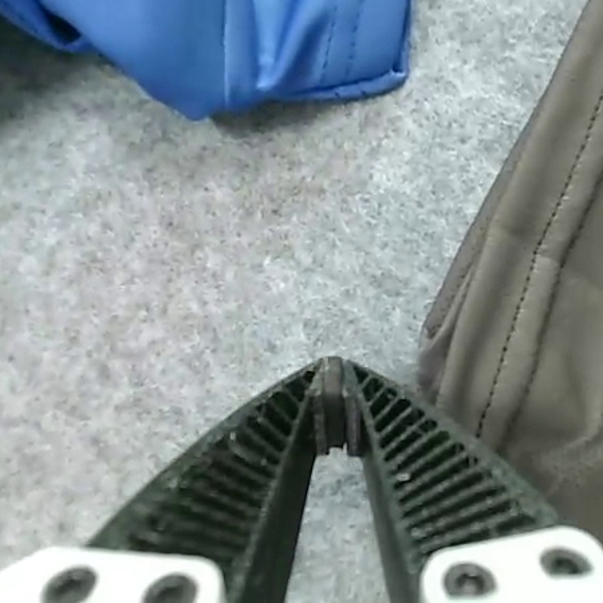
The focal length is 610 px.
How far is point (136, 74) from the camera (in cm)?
13.3
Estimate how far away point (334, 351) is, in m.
0.142
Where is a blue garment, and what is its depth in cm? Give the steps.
Location: (237, 27)
Edges: (38, 39), (408, 39)
Size in pixels = 408 − 38 = 370 px
True size ≈ 8.7 cm
Distance from the camera = focal length × true size / size in pixels = 610 × 8.7 / 370 = 14.3 cm
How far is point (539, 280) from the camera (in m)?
0.128
